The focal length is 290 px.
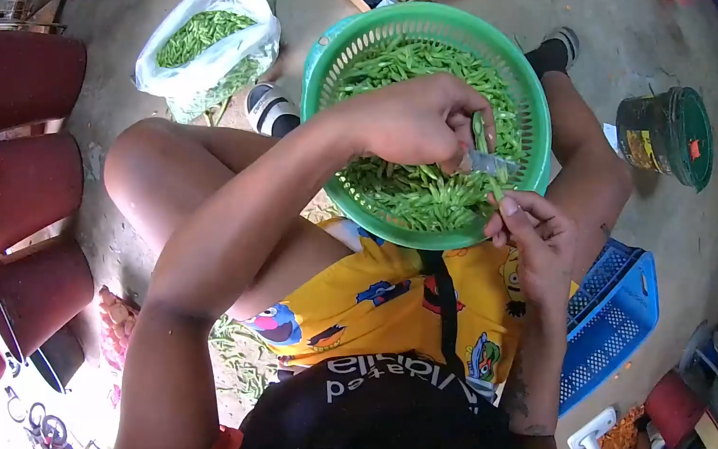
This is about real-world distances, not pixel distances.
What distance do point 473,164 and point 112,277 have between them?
50.01 inches

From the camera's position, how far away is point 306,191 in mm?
232

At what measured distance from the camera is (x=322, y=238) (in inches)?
15.53

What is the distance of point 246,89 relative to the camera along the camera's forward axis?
0.688 meters

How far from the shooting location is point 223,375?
960mm

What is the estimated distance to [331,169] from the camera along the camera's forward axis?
0.751ft

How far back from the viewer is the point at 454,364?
317mm

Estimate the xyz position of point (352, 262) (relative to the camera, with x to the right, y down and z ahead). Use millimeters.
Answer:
(-8, 50, 388)

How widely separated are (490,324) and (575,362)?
72.3 cm

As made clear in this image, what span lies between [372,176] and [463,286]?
20.3 centimetres

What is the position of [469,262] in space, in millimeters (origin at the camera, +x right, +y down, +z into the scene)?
(168, 54, 419)

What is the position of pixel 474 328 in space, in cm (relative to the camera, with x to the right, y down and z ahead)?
(15.3, 13.3, 34.5)

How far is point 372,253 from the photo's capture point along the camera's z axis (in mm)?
425

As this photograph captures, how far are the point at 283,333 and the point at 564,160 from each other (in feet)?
1.759

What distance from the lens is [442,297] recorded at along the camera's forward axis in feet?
1.207

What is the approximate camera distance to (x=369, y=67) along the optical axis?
1.210 feet

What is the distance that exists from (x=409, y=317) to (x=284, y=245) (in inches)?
7.06
